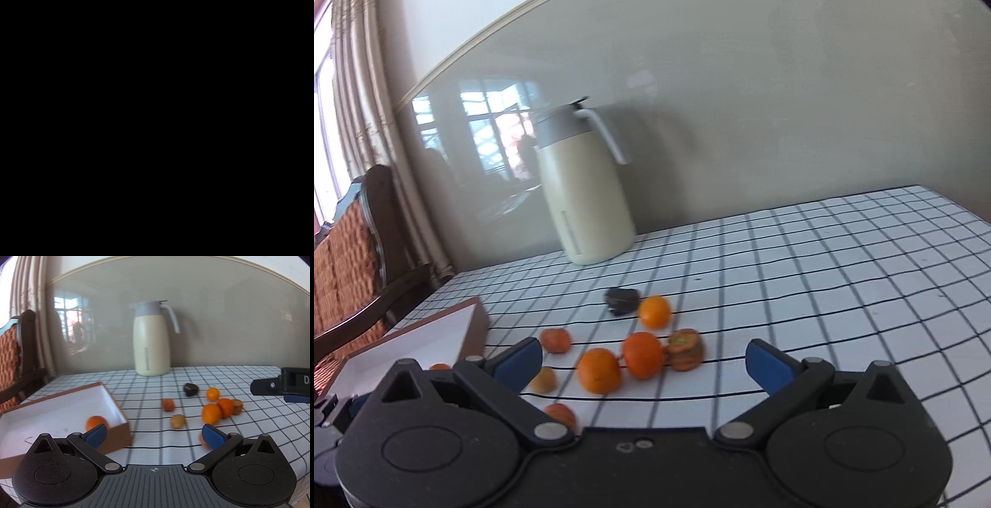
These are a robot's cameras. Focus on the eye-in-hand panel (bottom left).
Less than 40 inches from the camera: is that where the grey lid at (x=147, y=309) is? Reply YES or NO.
YES
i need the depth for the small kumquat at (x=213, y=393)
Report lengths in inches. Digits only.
12.4
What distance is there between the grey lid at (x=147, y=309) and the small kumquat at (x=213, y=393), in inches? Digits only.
13.5
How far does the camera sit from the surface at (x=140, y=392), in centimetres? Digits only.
40.5
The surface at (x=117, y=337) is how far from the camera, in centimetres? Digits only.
60.2
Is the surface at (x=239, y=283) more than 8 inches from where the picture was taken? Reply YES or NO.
YES
